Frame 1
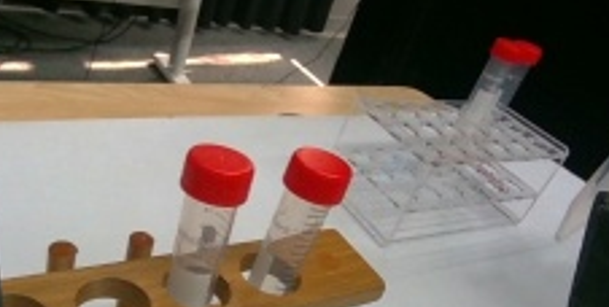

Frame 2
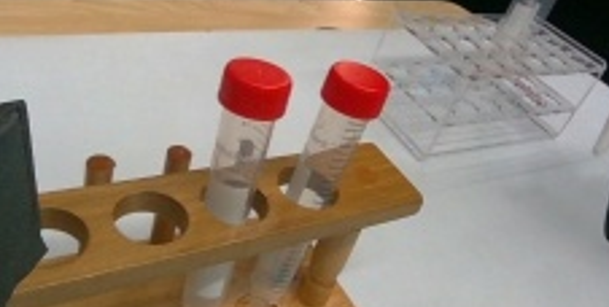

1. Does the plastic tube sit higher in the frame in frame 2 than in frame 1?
yes
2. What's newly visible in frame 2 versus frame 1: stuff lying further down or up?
down
